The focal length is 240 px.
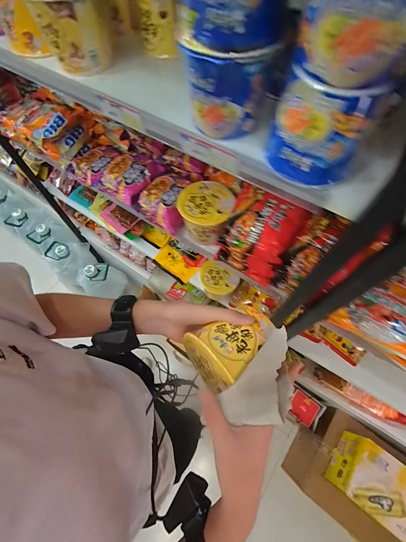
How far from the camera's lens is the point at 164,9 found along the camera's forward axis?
43.1 centimetres

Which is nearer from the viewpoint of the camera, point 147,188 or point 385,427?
point 147,188

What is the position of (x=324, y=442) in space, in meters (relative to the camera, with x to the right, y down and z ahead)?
(0.530, 0.749, 1.056)

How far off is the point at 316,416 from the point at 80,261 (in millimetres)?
1481

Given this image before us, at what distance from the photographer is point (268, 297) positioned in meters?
0.802

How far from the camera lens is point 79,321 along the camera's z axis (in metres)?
0.387

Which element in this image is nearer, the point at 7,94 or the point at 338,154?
the point at 338,154

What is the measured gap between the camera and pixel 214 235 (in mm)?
594

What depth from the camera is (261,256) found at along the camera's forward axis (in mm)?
484

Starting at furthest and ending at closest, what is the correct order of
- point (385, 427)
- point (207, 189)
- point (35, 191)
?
1. point (35, 191)
2. point (385, 427)
3. point (207, 189)

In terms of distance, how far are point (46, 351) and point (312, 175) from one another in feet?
1.437

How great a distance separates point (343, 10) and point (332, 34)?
0.014 metres

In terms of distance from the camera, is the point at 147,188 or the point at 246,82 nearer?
the point at 246,82

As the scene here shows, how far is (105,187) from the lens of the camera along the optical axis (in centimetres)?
68.1

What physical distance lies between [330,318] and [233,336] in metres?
0.291

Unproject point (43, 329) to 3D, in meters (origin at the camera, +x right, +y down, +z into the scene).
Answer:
(-0.242, 0.088, 0.367)

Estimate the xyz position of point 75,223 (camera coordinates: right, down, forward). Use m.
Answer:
(-0.757, -0.281, 1.441)

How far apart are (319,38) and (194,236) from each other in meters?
0.432

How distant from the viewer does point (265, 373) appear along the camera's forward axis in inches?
11.81

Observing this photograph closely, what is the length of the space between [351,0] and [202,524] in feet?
1.727

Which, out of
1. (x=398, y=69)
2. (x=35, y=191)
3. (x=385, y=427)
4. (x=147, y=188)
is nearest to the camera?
(x=398, y=69)

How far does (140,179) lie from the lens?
663 millimetres

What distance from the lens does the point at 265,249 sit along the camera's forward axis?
1.564 feet
